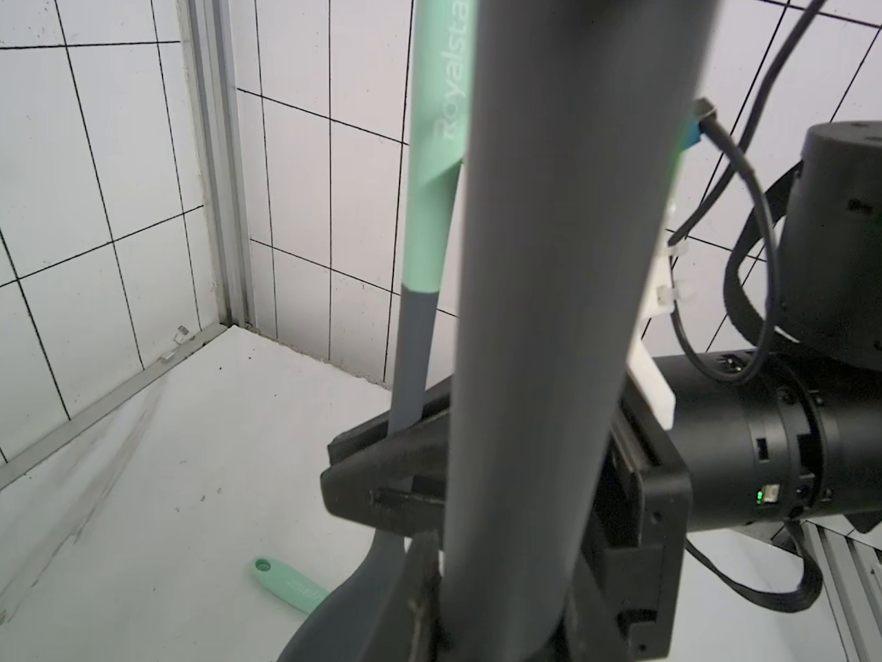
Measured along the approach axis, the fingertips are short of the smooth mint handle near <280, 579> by six inches.
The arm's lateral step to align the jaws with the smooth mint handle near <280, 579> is six inches left.
